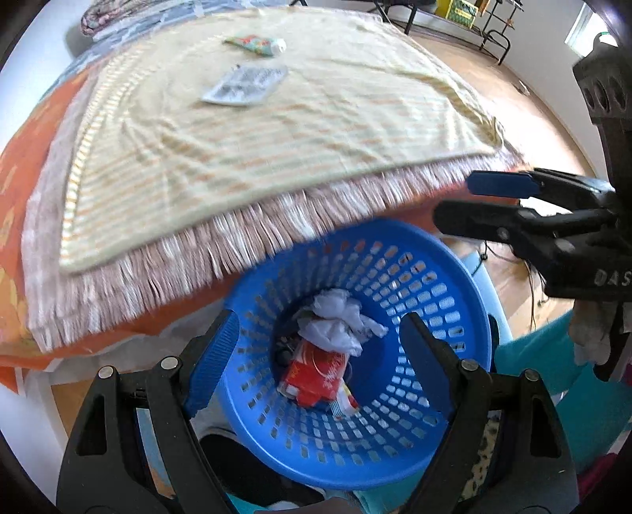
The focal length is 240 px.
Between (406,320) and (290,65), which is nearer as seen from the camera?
(406,320)

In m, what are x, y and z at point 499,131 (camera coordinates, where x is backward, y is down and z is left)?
(-0.221, -0.153, -0.236)

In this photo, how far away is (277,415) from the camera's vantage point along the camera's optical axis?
21.8 centimetres

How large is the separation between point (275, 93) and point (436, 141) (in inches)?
6.09

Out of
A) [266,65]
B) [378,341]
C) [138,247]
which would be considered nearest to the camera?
[138,247]

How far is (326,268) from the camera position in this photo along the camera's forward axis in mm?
301

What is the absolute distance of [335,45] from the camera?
24.8 cm

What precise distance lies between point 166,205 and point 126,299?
0.220ft

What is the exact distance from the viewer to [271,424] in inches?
7.24

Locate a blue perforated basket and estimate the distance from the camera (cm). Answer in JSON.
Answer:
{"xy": [434, 285], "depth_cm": 24.2}

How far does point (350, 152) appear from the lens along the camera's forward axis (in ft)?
0.554

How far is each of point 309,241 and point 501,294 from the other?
1.945 feet

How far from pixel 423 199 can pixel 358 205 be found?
61 millimetres

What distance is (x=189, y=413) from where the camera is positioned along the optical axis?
0.184 ft

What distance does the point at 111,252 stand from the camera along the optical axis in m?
0.119

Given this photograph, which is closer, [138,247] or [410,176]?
[138,247]

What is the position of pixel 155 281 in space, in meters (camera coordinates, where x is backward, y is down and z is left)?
(-0.123, 0.019, 0.098)

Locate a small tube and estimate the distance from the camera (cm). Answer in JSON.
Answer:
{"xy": [257, 43], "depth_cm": 21.3}

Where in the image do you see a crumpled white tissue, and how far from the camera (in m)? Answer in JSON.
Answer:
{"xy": [336, 322], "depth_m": 0.360}

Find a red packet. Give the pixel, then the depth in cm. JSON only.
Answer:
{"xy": [316, 374], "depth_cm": 32.0}

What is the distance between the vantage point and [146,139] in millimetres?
151

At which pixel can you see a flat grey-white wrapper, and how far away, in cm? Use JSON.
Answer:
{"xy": [245, 82], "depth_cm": 18.7}
